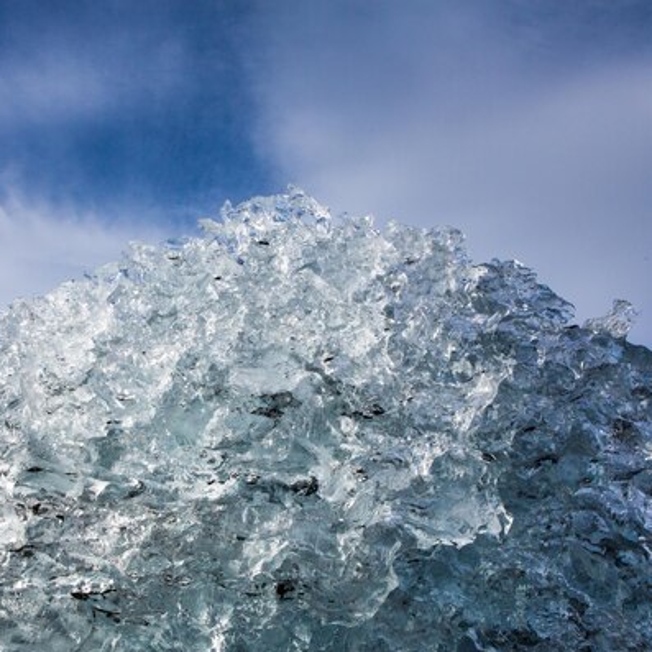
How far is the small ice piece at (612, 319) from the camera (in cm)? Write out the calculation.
Edge pixels: (585, 322), (634, 321)
True span ≈ 32.2 cm
Span in pixels = √((634 - 585)² + (322 - 321)²) = 49 px
Focal length ≈ 690 px
Depth = focal length · true span / span in pixels = 690 · 32.2 / 49 = 453.4 cm
